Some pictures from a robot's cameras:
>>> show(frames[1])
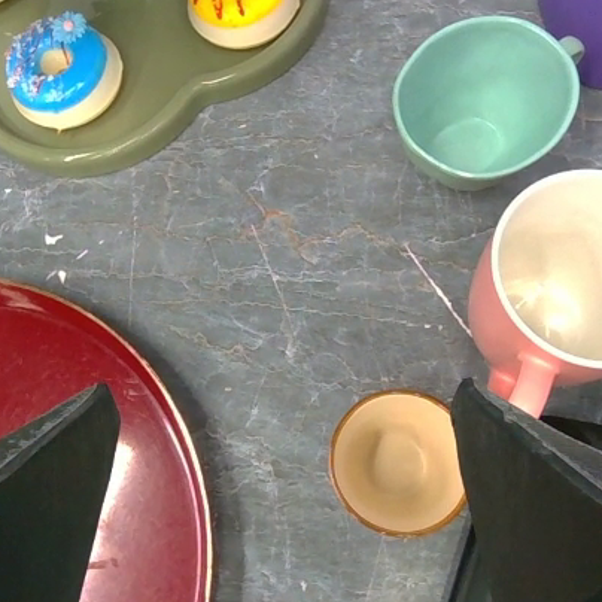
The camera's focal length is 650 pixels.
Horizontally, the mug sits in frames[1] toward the right.
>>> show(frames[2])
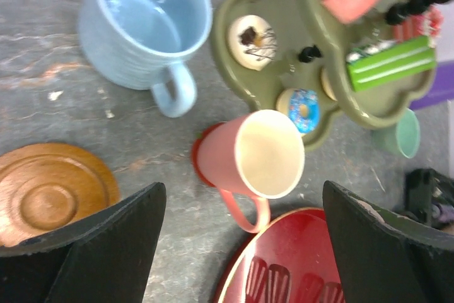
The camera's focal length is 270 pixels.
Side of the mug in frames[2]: left.
